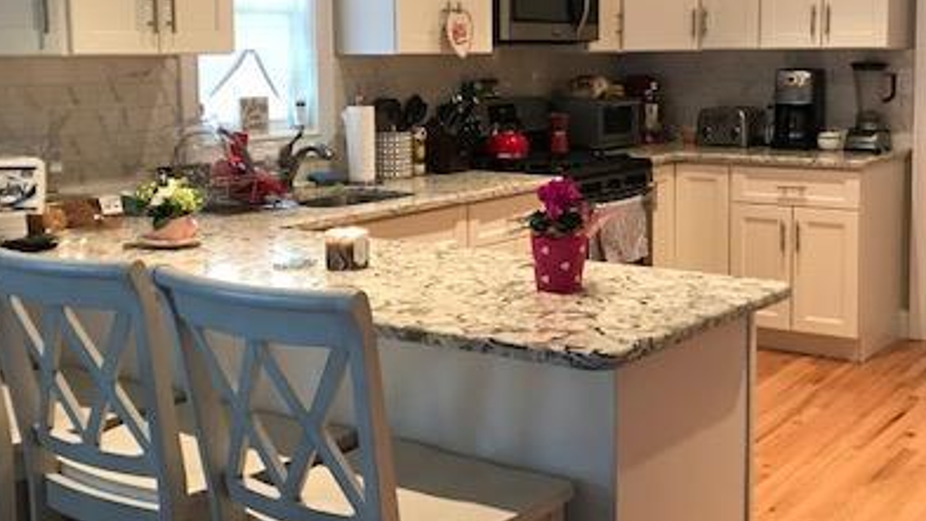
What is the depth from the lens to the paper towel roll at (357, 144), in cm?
463.3
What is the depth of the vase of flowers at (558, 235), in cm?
246.7
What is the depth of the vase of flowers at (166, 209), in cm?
326.0
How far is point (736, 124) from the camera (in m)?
6.027
